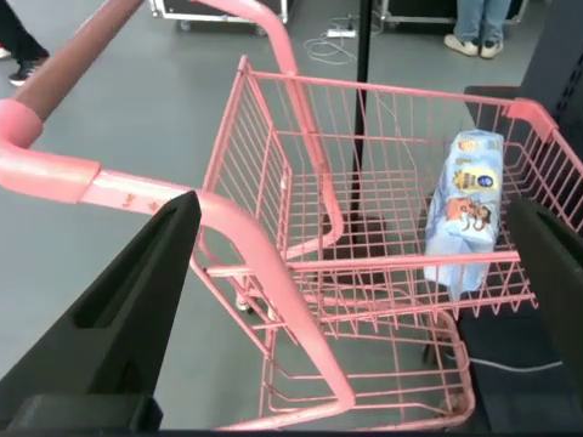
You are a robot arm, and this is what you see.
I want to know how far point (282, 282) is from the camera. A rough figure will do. 36 cm, roughly.
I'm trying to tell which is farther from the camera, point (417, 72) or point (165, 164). The more distant is point (417, 72).
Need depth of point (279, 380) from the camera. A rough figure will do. 98 cm, roughly.
